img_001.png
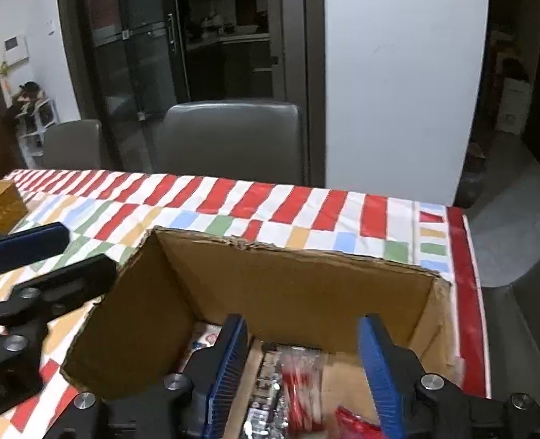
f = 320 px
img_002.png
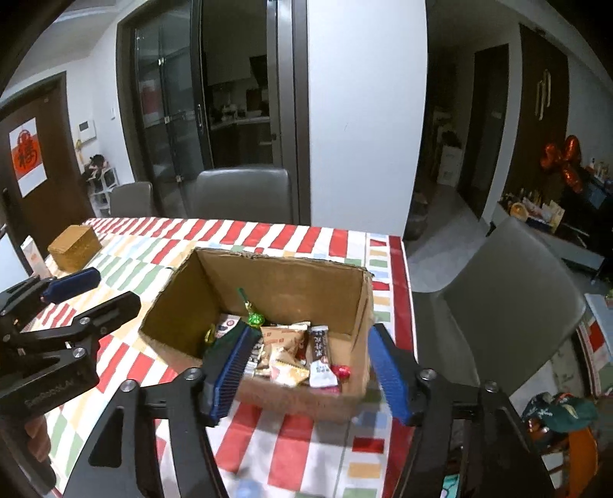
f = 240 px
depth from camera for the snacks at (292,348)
29.4 cm
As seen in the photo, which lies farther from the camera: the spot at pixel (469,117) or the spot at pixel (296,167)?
the spot at pixel (469,117)
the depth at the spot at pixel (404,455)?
20.9 cm
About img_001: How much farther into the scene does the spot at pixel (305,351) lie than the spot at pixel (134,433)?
23.0 cm
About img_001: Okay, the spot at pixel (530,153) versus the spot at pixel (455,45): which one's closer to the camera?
the spot at pixel (455,45)
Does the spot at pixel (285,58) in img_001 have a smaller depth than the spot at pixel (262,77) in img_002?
yes
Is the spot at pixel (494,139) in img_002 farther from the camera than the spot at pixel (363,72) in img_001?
yes
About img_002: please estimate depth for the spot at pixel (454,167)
263.1 cm
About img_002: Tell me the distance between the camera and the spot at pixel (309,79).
92.3 cm
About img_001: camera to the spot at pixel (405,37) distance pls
92.7 cm
